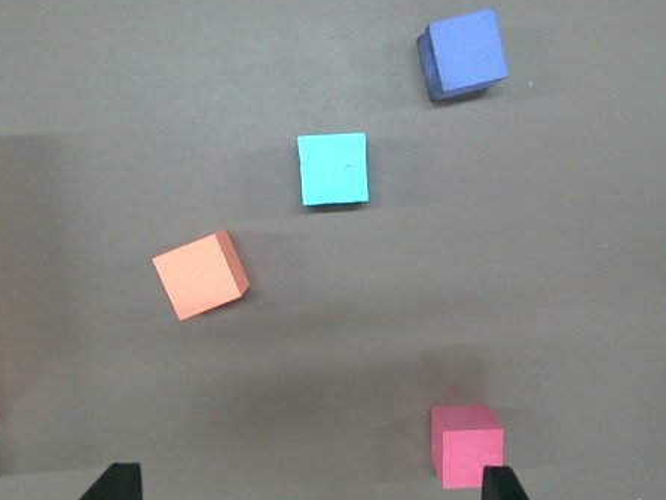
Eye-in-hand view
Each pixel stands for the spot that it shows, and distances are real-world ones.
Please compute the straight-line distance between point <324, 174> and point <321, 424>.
26.2 centimetres.
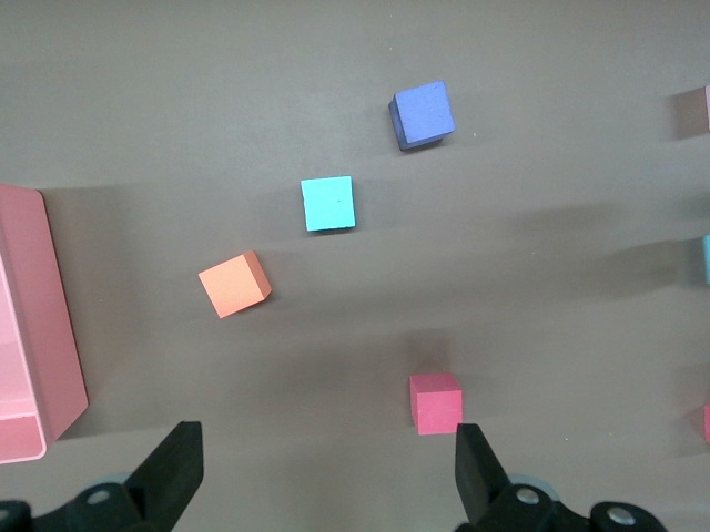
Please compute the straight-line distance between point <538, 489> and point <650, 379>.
65.0 centimetres.
